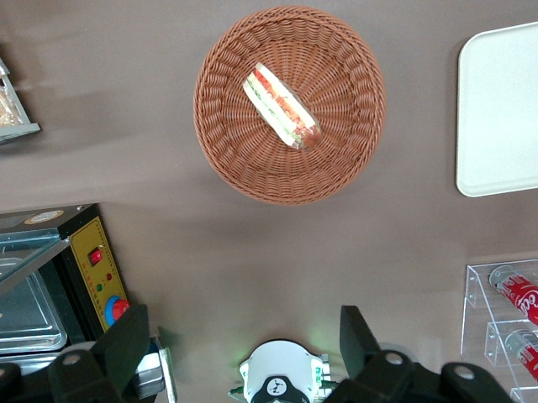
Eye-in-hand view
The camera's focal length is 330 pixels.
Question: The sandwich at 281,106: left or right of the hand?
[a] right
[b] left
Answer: a

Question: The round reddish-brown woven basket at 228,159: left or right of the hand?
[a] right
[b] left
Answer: b

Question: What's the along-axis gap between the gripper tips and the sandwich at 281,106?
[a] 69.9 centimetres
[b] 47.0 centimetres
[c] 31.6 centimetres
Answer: c

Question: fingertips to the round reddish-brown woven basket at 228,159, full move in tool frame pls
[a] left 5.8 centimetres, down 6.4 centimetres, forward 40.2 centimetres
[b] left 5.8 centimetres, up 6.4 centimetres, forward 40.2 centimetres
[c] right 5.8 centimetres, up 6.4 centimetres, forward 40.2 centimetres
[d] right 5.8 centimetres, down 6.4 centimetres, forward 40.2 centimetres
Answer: b

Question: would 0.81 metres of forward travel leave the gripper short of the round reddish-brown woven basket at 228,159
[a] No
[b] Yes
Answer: a

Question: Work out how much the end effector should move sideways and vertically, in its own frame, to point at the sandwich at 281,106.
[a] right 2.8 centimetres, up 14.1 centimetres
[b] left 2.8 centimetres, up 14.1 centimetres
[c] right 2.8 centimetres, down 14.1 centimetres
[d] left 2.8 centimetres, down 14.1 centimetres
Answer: a

